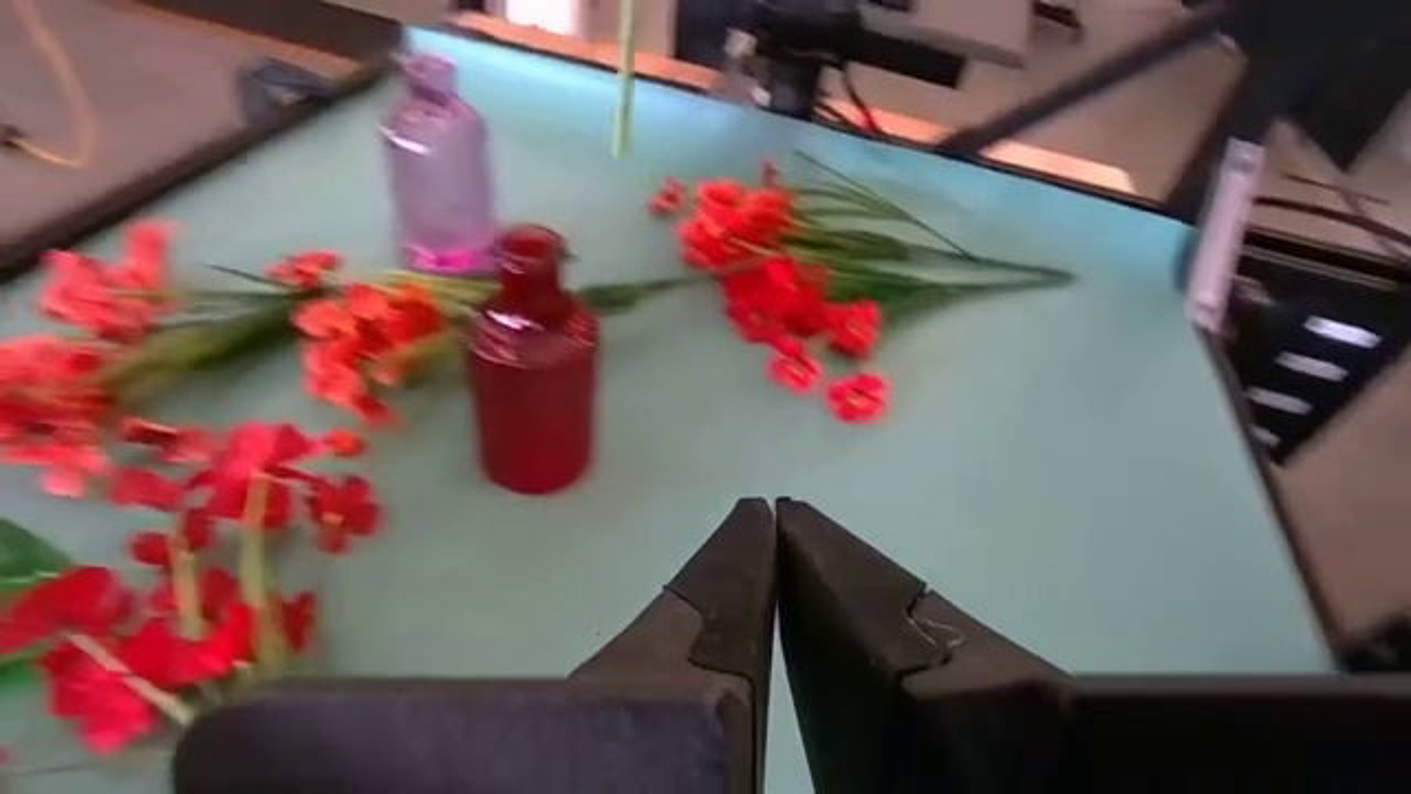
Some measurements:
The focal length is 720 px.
Measured across, the red vase comes to 5.4 centimetres.
From the viewpoint of this photo, the red vase is 29.7 centimetres away.
